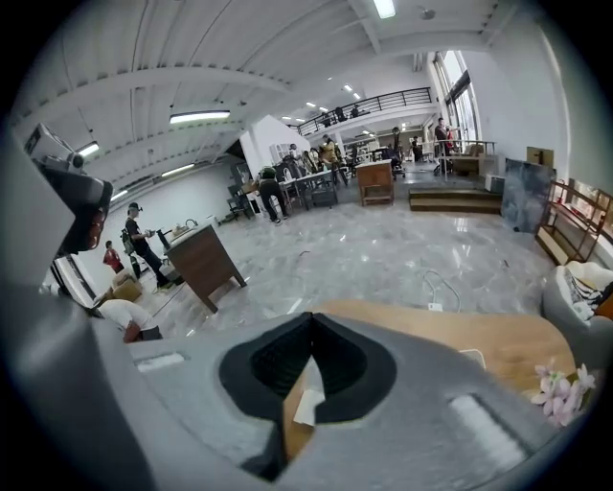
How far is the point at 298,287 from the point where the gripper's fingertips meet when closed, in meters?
1.271

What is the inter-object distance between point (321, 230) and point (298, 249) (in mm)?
549

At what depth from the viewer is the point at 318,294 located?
116.8 cm

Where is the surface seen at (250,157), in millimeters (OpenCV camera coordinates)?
(-1977, -2768, 4185)

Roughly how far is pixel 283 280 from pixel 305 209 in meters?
2.537

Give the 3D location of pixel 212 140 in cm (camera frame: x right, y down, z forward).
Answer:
(-323.0, -332.6, 363.4)

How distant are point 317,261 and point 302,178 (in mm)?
2268

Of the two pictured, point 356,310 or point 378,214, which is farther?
point 378,214

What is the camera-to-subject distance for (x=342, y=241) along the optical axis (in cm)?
181.8

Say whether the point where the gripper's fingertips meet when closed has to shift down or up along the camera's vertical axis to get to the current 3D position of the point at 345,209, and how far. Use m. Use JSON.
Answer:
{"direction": "up", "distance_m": 0.704}

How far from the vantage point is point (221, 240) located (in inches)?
138.31

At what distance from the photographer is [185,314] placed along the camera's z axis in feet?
4.283

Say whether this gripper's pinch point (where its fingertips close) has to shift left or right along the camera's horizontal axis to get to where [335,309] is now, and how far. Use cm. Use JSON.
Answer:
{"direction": "right", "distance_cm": 10.0}

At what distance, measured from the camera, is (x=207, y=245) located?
1.172m

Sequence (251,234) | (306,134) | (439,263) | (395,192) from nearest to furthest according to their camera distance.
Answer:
(439,263)
(395,192)
(251,234)
(306,134)

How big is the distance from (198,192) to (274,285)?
613.1cm

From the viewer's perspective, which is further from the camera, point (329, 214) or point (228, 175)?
point (228, 175)

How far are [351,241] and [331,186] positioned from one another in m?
2.096

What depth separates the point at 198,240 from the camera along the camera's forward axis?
110.4cm

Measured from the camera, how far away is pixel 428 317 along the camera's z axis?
341mm

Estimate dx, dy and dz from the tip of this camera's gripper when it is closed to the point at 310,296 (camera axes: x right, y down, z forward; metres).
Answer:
(0.012, 0.415, 1.067)

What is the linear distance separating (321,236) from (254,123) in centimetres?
390.1

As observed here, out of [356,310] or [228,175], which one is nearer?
[356,310]

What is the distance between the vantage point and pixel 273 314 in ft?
3.619

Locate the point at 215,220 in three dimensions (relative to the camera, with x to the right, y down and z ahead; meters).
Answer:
(-4.102, -0.922, 5.529)

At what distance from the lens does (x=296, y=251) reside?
6.278ft

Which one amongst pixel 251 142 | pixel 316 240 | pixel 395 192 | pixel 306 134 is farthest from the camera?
pixel 306 134
